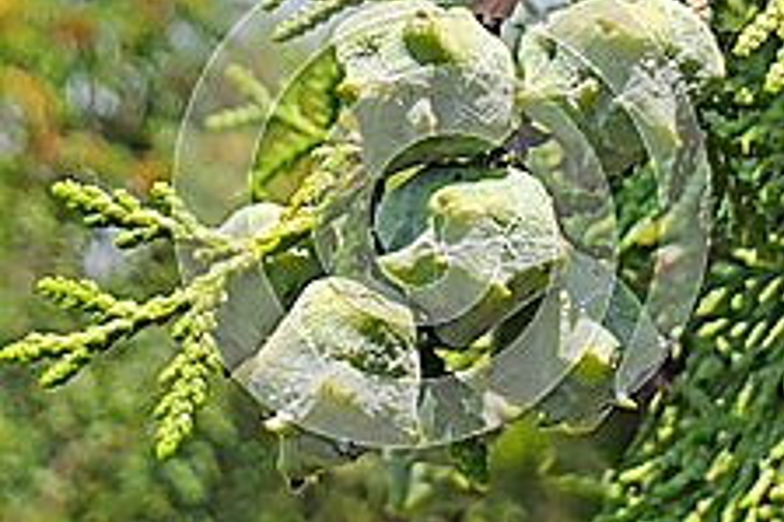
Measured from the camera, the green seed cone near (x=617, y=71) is 281 mm away.
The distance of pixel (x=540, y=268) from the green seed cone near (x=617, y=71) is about 19 mm.
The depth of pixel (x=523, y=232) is 277 mm.
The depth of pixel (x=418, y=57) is 278 mm.
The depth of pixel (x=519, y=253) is 277 mm.
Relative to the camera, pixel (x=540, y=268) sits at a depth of 278 mm.
